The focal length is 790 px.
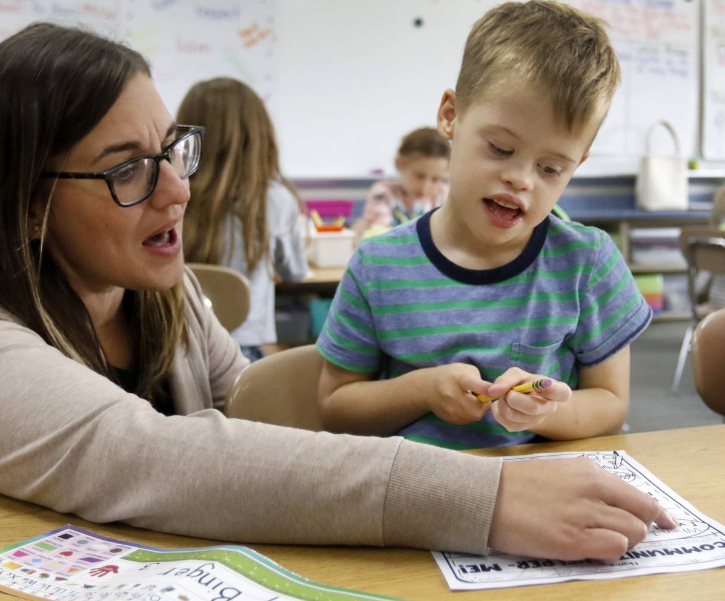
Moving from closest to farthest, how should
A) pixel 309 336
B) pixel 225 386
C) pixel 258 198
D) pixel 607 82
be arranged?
1. pixel 607 82
2. pixel 225 386
3. pixel 258 198
4. pixel 309 336

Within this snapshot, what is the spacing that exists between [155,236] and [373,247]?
1.22 feet

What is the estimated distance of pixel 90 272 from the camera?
102 cm

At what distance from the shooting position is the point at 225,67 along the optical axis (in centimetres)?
447

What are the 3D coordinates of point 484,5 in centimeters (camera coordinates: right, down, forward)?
(76, -184, 489)

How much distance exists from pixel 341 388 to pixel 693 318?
3.27 m

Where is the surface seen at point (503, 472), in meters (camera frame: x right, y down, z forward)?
(0.13, 0.16, 0.72)

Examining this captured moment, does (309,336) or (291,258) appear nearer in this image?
(291,258)

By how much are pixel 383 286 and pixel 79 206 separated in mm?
465

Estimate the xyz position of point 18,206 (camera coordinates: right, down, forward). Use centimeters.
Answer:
(-41, -11, 92)

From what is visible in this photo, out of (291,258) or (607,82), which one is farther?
(291,258)

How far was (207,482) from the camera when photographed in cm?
71

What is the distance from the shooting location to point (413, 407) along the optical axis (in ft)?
3.59

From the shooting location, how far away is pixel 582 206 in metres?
5.31

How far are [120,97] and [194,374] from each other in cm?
45

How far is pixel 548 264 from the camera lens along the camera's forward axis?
1200 mm

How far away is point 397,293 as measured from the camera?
1.20m

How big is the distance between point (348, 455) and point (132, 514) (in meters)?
0.21

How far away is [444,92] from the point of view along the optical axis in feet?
4.10

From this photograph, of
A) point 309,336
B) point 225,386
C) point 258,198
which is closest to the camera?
point 225,386

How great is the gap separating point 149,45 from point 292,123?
2.97ft

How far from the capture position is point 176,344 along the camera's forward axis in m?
1.16
